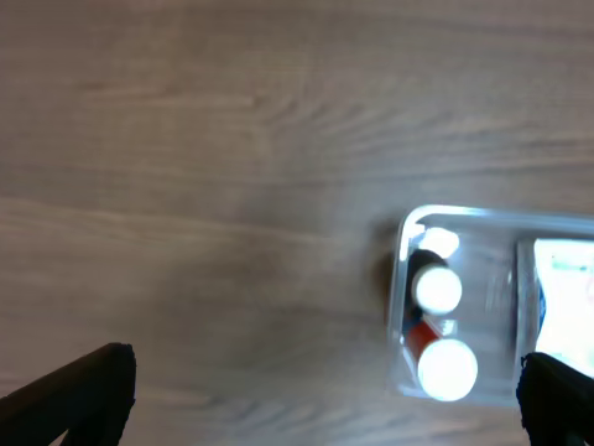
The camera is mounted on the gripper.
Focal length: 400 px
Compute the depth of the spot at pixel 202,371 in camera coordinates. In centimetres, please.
38.1 cm.
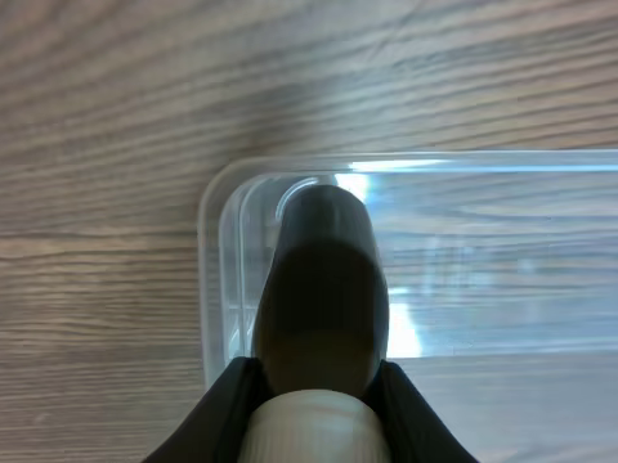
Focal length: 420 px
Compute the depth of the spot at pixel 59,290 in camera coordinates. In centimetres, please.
23.6 cm.
